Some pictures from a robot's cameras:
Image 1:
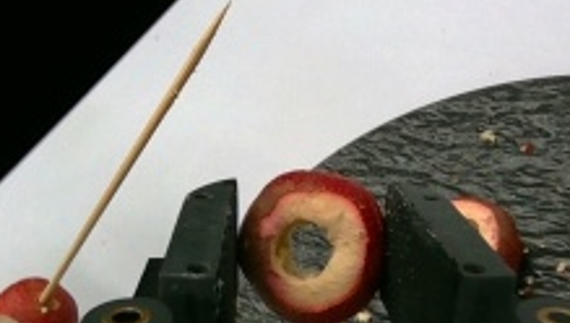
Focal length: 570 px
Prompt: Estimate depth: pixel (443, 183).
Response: About 205 millimetres

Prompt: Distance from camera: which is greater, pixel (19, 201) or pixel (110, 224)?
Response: Pixel (19, 201)

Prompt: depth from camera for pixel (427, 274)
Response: About 83 millimetres

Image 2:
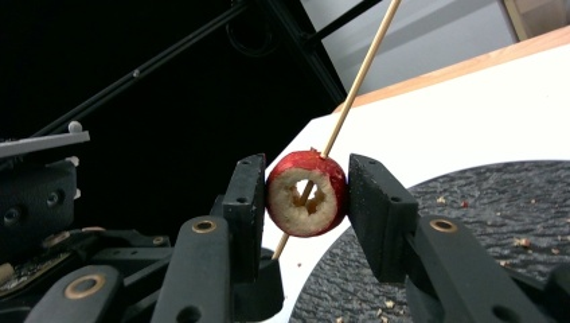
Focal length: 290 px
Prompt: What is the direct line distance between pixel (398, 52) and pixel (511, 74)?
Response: About 1373 millimetres

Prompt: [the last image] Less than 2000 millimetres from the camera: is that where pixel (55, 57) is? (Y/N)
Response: Y

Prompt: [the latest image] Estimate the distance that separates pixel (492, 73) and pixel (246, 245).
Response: About 364 millimetres

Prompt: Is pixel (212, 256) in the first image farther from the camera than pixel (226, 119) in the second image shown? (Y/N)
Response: N

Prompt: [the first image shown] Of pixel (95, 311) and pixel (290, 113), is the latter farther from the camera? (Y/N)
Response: Y

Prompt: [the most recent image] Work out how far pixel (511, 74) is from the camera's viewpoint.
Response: About 296 millimetres

